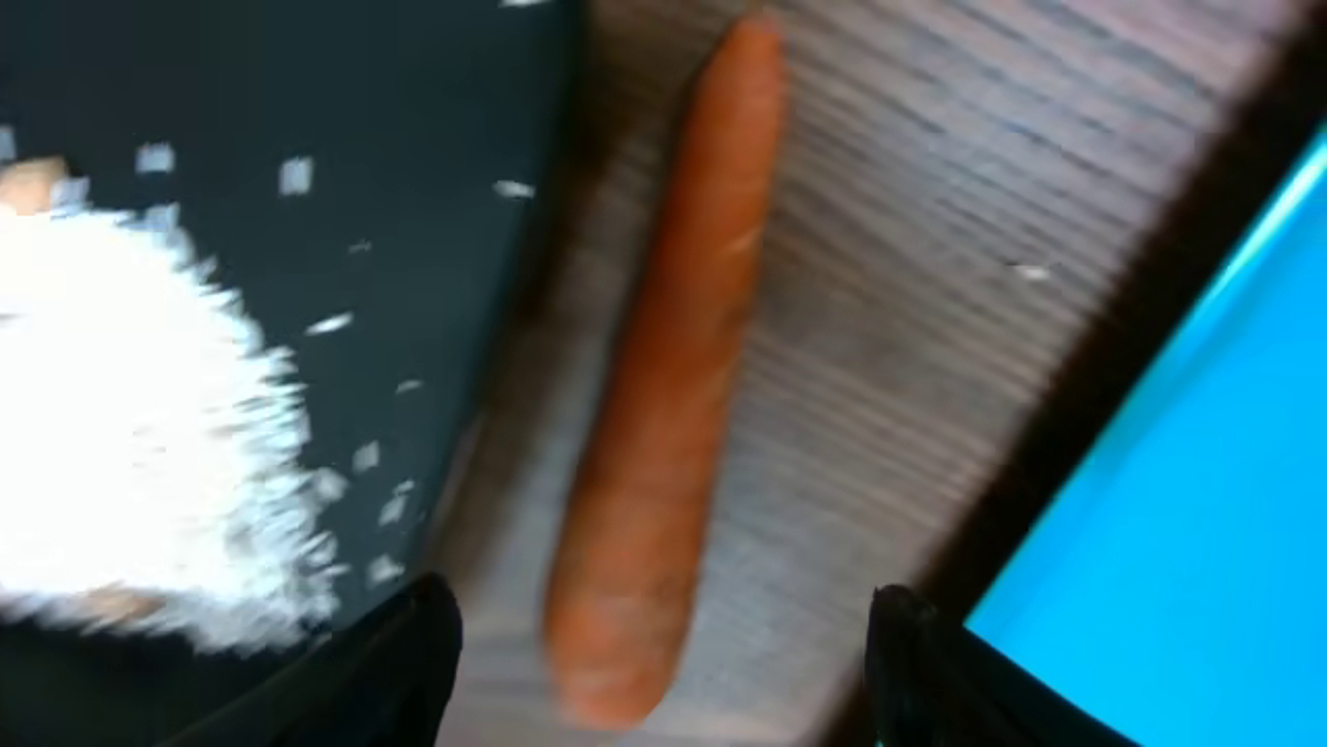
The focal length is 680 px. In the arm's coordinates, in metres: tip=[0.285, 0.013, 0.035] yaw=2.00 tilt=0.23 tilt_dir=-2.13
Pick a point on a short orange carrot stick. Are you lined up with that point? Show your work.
Short orange carrot stick: pixel (664, 395)
Spot straight below the gripper: (683, 510)
Gap right in the image: about -0.003 m
Gap up in the image: about 0.021 m
Image right, in the arm's axes = (cos(yaw), sin(yaw)) = (cos(2.00), sin(2.00)) = (-0.416, 0.909)
Image up, in the arm's axes = (-sin(yaw), cos(yaw)) = (-0.909, -0.416)
Move = gap right * image right + gap up * image up = -0.003 * (-0.416, 0.909) + 0.021 * (-0.909, -0.416) = (-0.018, -0.011) m
New position = tip + move = (0.285, 0.013) + (-0.018, -0.011) = (0.267, 0.002) m
Length of the move = sqrt((-0.018)^2 + (-0.011)^2) = 0.021 m
Lined up (within 0.02 m)? 0.021 >= 0.02, so no
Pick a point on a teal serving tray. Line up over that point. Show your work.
Teal serving tray: pixel (1182, 478)
Spot straight below the gripper: (683, 510)
Gap right in the image: about 0.091 m
Gap up in the image: about 0.008 m
Image right, in the arm's axes = (cos(yaw), sin(yaw)) = (cos(2.00), sin(2.00)) = (-0.416, 0.909)
Image up, in the arm's axes = (-sin(yaw), cos(yaw)) = (-0.909, -0.416)
Move = gap right * image right + gap up * image up = 0.091 * (-0.416, 0.909) + 0.008 * (-0.909, -0.416) = (-0.045, 0.079) m
New position = tip + move = (0.285, 0.013) + (-0.045, 0.079) = (0.240, 0.092) m
Length of the move = sqrt((-0.045)^2 + 0.079^2) = 0.091 m
Lined up before the move (within 0.02 m)? 0.091 >= 0.02, so no
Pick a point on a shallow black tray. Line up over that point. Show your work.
Shallow black tray: pixel (415, 169)
Spot straight below the gripper: (683, 510)
Gap right in the image: about -0.051 m
Gap up in the image: about 0.061 m
Image right, in the arm's axes = (cos(yaw), sin(yaw)) = (cos(2.00), sin(2.00)) = (-0.416, 0.909)
Image up, in the arm's axes = (-sin(yaw), cos(yaw)) = (-0.909, -0.416)
Move = gap right * image right + gap up * image up = -0.051 * (-0.416, 0.909) + 0.061 * (-0.909, -0.416) = (-0.034, -0.072) m
New position = tip + move = (0.285, 0.013) + (-0.034, -0.072) = (0.251, -0.059) m
Length of the move = sqrt((-0.034)^2 + (-0.072)^2) = 0.080 m
Lined up before the move (within 0.02 m)? 0.080 >= 0.02, so no
